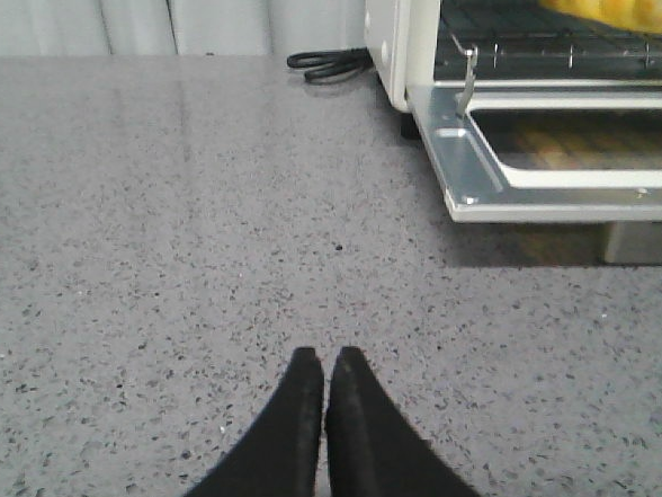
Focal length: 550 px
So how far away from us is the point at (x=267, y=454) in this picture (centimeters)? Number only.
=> 7.5
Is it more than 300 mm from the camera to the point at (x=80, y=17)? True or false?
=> True
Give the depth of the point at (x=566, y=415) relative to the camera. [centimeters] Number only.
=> 18.6
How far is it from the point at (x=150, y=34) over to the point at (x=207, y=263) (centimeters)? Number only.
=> 44.9
